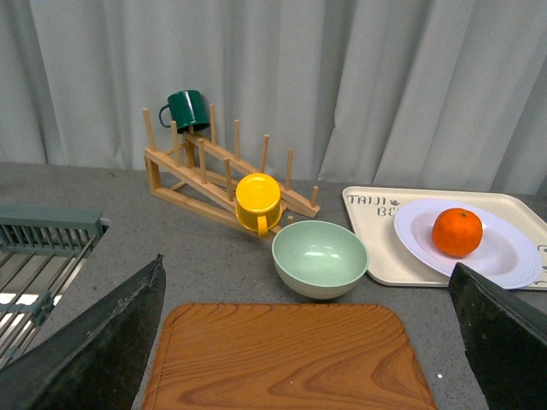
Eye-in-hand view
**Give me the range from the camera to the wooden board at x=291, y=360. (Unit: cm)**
38.9

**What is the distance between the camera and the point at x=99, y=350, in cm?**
6.7

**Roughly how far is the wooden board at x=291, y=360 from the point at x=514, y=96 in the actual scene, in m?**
0.656

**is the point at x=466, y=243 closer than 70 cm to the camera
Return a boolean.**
true

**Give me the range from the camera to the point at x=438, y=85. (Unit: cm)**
63.6

